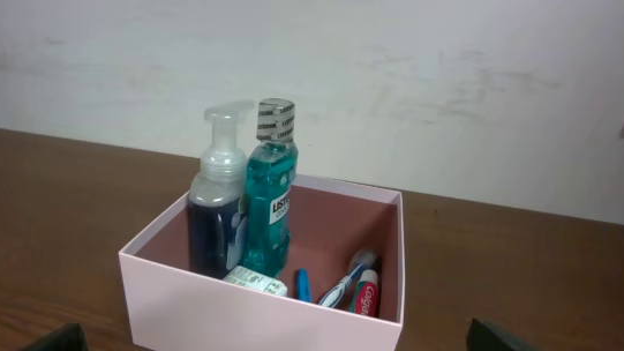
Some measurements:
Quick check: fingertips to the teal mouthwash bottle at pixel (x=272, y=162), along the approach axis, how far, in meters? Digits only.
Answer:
0.230
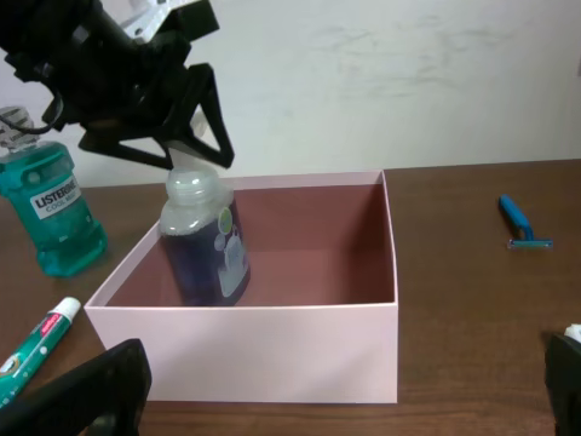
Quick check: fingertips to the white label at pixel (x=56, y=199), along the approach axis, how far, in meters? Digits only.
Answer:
0.299
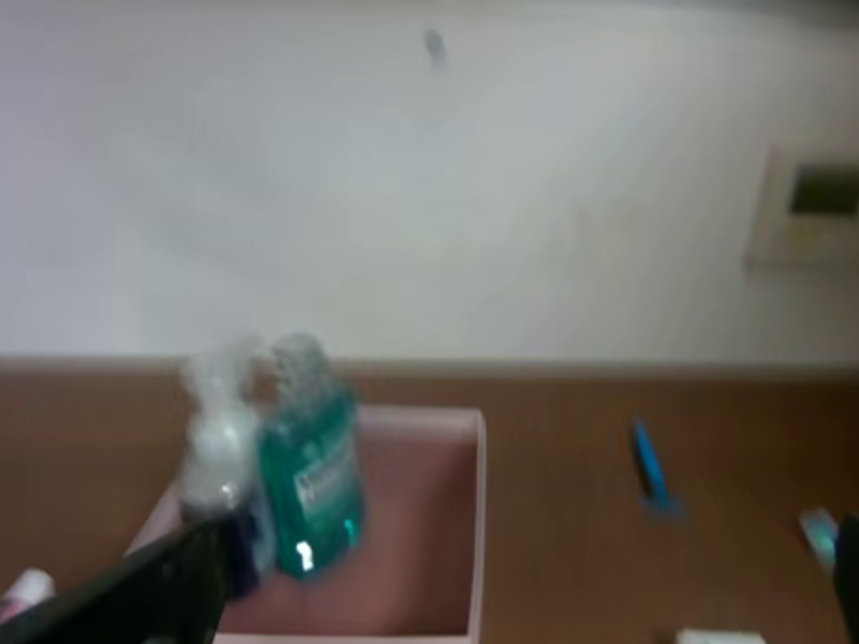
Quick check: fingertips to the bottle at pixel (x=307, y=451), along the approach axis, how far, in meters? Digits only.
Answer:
0.241
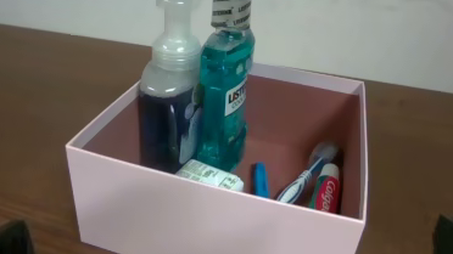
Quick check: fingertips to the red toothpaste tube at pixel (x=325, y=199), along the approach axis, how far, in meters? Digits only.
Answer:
0.203
